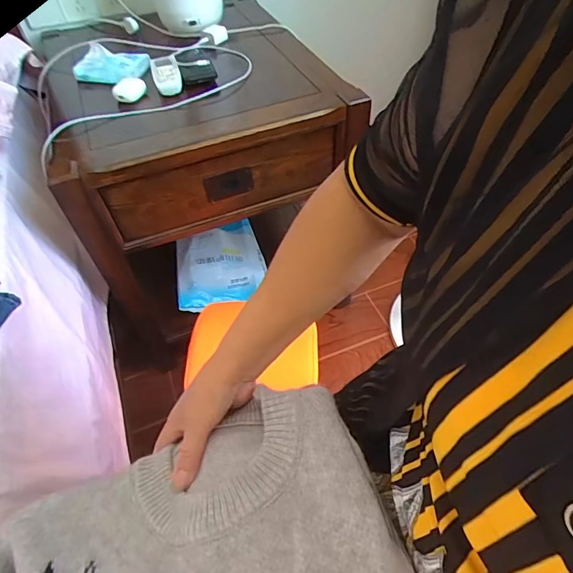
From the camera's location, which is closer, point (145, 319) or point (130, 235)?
point (130, 235)

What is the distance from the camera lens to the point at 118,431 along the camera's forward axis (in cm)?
69.1

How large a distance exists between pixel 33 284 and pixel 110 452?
0.281 metres

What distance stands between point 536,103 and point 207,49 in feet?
3.125

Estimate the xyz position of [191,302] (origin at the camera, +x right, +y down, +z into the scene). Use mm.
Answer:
(-240, 39, 1051)

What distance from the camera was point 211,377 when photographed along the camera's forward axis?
15.56 inches

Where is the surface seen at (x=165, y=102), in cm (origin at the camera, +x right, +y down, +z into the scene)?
(-23.2, -35.3, 80.0)

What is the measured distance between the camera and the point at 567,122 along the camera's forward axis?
6.21 inches

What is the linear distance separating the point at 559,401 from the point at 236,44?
101.9 cm

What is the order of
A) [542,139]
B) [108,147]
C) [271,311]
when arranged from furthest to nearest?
[108,147]
[271,311]
[542,139]

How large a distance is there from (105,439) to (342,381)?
1.977 feet

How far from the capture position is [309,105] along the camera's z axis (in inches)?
29.46

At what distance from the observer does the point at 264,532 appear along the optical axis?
0.296 m

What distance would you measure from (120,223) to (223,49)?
1.585 ft

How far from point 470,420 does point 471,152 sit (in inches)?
5.15

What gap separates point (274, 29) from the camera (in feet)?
3.160

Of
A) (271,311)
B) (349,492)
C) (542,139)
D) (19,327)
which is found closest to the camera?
(542,139)

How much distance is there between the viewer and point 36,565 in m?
0.311

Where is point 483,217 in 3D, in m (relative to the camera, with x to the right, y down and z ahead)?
(0.092, -0.032, 0.195)

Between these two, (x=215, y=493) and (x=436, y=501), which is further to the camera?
(x=215, y=493)

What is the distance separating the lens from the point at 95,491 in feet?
1.218

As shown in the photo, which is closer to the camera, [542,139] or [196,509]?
[542,139]

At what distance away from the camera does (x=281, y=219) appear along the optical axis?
1243 mm
